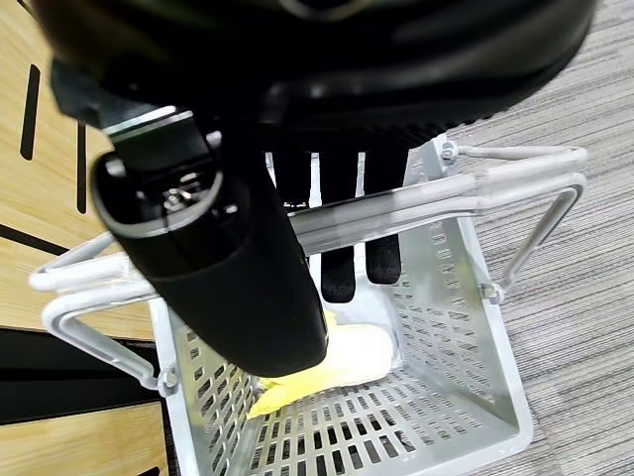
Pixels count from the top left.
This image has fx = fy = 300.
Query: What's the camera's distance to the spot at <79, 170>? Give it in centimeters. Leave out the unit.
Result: 52.7
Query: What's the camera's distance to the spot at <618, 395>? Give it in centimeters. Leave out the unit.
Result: 51.2
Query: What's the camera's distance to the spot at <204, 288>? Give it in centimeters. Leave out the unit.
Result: 6.3
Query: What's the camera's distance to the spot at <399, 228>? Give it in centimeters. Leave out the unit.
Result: 11.0
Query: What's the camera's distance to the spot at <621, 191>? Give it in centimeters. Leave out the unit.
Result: 62.4
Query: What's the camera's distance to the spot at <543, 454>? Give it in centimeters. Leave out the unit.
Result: 50.5
